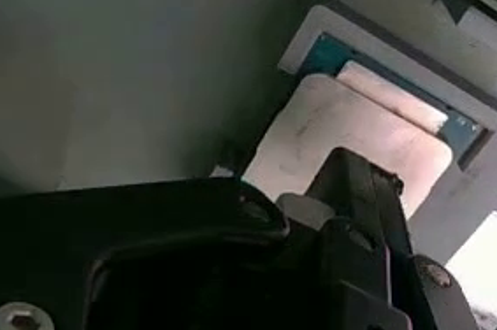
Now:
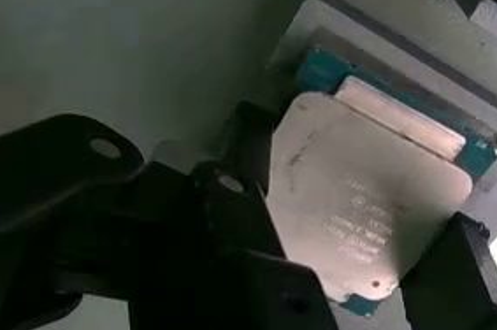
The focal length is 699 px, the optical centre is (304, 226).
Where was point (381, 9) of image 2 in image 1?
[381, 14]
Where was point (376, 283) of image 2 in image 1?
hidden
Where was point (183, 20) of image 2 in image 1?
[203, 23]
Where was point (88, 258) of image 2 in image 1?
moved
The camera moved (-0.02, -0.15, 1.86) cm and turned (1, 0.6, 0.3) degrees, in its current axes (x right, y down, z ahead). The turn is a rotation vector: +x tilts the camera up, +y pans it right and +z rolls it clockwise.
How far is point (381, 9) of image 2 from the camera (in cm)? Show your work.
Same point in image 1: (381, 14)
Lens distortion: small
Corrected for the turn = (381, 14) rotated by (-1, -0.6, -0.3) degrees = (372, 27)
Disparity in y = 27 - 9 = 18 px
Pixels from centre = 27 - 226 = -199 px
Depth = (focal length × move down - pixels from centre × move ahead) / disparity = (699 × (-0.15) - (-199) × 1.86) / 18 = (-104.85 - (-370.14)) / 18 = 265.29 / 18 = 14.7 cm
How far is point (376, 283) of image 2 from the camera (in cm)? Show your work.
Same point in image 1: hidden, so can't triangulate
Depth ≈ 16.2 cm
